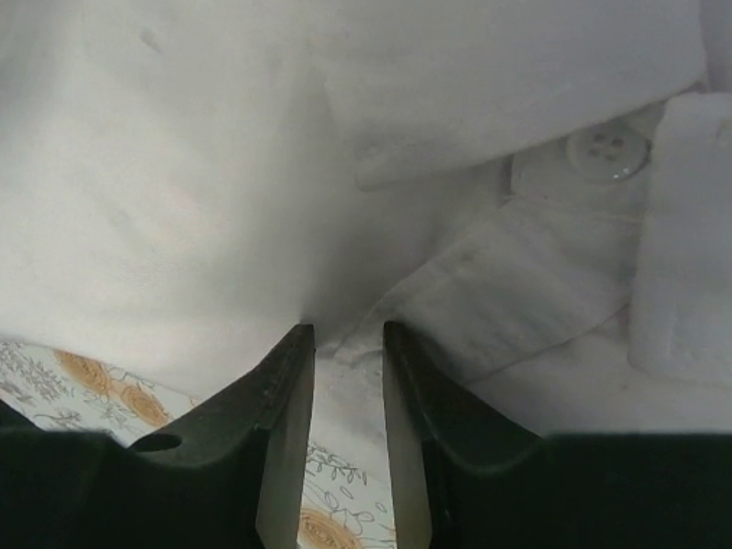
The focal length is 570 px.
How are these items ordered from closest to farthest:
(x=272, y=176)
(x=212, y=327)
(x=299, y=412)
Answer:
1. (x=299, y=412)
2. (x=272, y=176)
3. (x=212, y=327)

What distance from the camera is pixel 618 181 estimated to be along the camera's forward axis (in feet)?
0.337

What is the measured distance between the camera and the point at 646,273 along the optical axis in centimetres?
10.4

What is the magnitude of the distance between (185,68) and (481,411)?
0.365ft

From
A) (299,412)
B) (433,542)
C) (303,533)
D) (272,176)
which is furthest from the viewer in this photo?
(303,533)

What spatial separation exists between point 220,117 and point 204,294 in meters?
0.054

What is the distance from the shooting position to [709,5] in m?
0.085

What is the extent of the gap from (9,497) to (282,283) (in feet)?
0.414

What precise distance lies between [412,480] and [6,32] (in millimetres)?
175

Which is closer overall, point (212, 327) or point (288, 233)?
point (288, 233)

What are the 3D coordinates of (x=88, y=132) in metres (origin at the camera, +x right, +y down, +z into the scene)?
(-0.085, -0.044, 0.171)

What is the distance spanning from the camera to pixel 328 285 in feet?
0.491

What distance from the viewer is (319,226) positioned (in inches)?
5.63

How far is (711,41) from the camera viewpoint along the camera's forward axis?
0.088m

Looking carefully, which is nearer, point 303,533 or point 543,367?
point 543,367

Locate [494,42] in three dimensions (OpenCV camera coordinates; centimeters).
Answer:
(2.1, -3.9, 9.4)

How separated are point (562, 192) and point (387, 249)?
4.2 cm

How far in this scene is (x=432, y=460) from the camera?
0.068m

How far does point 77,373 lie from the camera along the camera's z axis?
0.959 feet

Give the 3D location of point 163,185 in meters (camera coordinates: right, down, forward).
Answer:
(-0.060, -0.026, 0.167)

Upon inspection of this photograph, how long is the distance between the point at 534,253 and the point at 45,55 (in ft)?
0.496

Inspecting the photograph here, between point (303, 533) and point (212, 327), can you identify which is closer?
point (212, 327)

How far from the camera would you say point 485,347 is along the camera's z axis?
12.9cm
